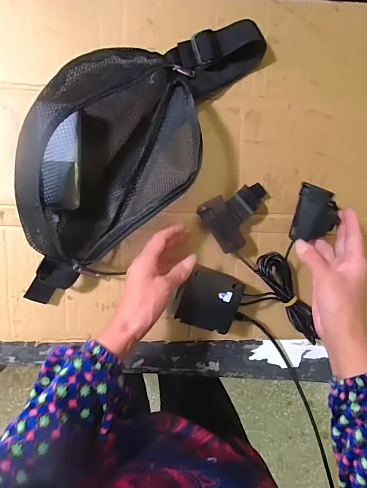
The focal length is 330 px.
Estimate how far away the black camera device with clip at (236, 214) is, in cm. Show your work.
Endpoints: (202, 226), (267, 193)
Real size ≈ 9.7 cm
Apparent size = sqrt((267 - 202)^2 + (226 - 193)^2) = 73 px
Depth = focal length * real size / apparent size = 330 * 9.7 / 73 = 43.8 cm
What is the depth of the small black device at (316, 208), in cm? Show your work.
Endpoints: (307, 182), (307, 241)
Real size ≈ 7.3 cm
Apparent size = 241 - 182 = 59 px
Depth = focal length * real size / apparent size = 330 * 7.3 / 59 = 40.8 cm
